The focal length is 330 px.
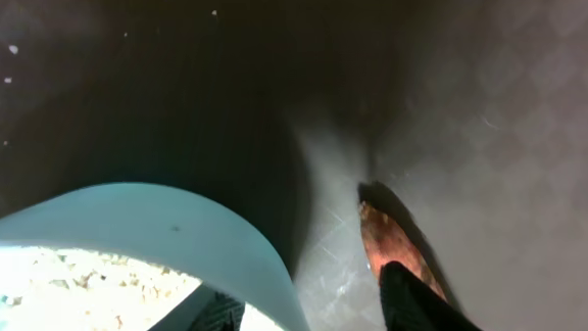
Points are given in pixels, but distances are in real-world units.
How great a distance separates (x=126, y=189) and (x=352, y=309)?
9.6 cm

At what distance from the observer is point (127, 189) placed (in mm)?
100

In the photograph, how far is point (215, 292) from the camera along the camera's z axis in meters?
0.074

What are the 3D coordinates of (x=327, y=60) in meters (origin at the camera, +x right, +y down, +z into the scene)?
(0.010, -0.030, 0.094)

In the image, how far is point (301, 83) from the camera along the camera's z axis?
0.097 meters

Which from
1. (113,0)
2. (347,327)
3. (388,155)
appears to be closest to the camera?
(113,0)

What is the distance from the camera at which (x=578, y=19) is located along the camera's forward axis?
0.300ft

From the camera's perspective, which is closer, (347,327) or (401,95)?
(401,95)

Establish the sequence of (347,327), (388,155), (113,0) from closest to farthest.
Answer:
1. (113,0)
2. (388,155)
3. (347,327)

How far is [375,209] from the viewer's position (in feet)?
0.350

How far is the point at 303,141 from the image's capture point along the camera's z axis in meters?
0.104

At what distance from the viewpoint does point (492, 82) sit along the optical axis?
98 mm

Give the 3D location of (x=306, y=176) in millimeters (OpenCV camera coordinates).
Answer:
(4, 3, 109)

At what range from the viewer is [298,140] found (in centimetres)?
10.4

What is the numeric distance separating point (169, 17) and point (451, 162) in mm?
96

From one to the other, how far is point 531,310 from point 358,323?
0.252ft

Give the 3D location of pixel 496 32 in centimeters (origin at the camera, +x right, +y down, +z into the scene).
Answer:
(5.9, -3.9, 9.2)

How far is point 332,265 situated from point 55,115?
0.335 ft

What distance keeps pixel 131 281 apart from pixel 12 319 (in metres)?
0.042

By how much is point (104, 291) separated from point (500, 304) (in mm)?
154

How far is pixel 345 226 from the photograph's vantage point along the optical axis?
0.118m

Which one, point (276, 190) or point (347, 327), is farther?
point (347, 327)
